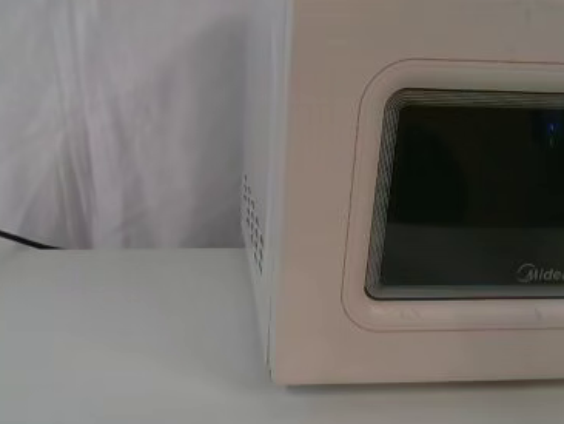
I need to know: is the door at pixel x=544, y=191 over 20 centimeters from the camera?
Yes.
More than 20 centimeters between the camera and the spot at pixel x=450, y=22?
Yes.
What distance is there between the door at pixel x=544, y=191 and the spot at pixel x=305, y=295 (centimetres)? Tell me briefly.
Looks like 15.3 centimeters.
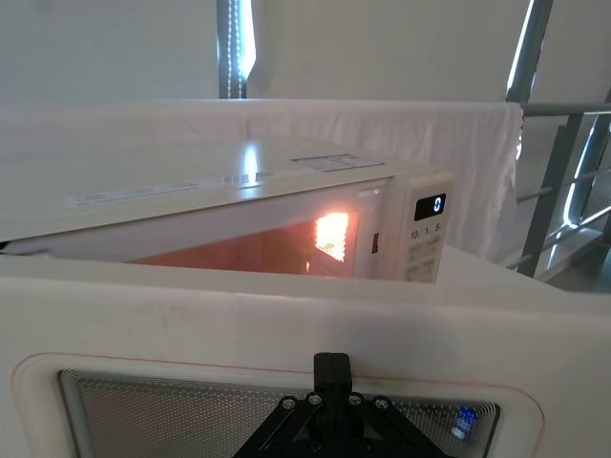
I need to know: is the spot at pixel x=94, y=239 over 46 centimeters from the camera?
No.
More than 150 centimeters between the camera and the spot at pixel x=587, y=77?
Yes.
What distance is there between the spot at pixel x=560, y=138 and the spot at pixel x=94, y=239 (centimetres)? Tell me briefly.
Looks like 191.0 centimeters.
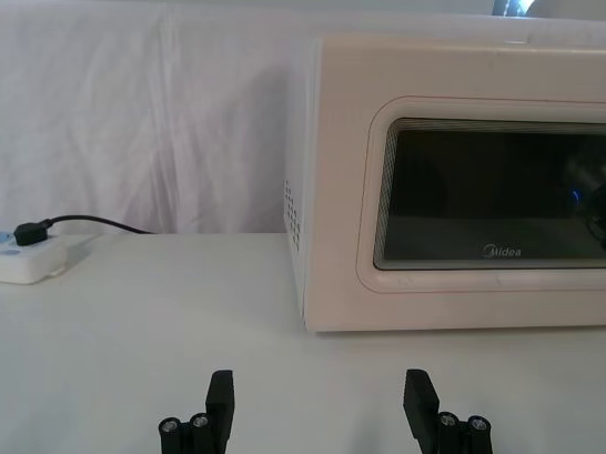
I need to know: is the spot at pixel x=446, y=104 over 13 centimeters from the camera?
Yes.
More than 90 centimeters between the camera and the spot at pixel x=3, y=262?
No.
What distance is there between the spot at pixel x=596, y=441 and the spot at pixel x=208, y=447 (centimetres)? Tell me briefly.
Looks like 28.5 centimeters.
